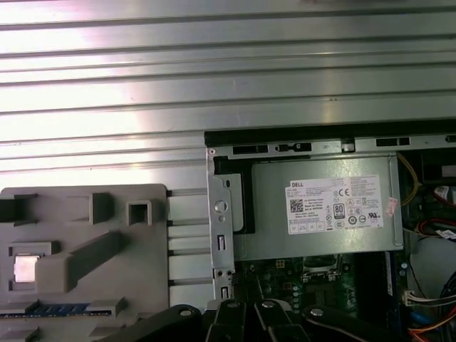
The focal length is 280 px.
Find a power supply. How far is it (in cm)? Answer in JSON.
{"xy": [321, 206], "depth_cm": 22.4}
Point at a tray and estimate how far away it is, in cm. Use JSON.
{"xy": [70, 206], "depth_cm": 37.0}
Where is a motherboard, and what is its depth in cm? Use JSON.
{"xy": [284, 278], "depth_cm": 36.1}
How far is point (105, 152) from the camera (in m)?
0.380
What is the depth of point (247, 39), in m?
0.390
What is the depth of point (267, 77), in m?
0.389
